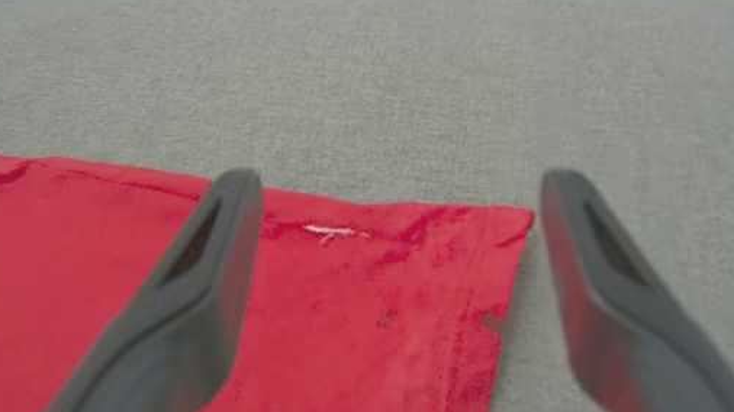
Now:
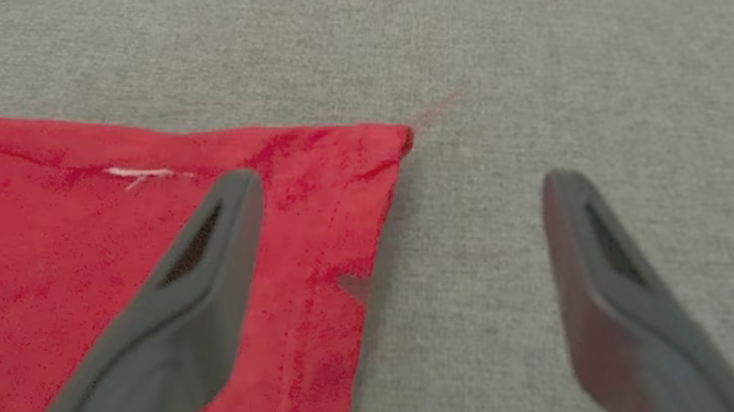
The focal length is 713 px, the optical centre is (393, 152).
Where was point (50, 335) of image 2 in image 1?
[265, 344]
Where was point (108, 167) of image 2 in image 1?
[305, 225]
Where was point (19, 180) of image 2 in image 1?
hidden
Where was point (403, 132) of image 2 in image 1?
[528, 214]
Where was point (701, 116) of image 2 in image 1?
out of view
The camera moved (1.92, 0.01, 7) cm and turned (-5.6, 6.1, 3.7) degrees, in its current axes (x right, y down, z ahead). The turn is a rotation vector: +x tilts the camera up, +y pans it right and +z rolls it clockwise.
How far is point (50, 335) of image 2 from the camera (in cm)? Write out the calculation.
Match in image 1: (265, 344)
Lens distortion: small
With the camera's turn undone = (265, 344) rotated by (5.6, -6.1, -3.7) degrees = (199, 285)
Disparity in x = 199 − 50 = 149 px
Pixels from centre = 199 − 393 = -194 px
Depth = (focal length × move right − pixels from centre × move ahead) / disparity = (713 × 1.92 − (-194) × 7) / 149 = (1368.96 − (-1358)) / 149 = 2726.96 / 149 = 18.3 cm
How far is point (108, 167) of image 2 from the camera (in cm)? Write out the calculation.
Match in image 1: (305, 225)
Lens distortion: small
With the camera's turn undone = (305, 225) rotated by (5.6, -6.1, -3.7) degrees = (230, 164)
Disparity in x = 230 − 108 = 122 px
Pixels from centre = 230 − 393 = -163 px
Depth = (focal length × move right − pixels from centre × move ahead) / disparity = (713 × 1.92 − (-163) × 7) / 122 = (1368.96 − (-1141)) / 122 = 2509.96 / 122 = 20.6 cm
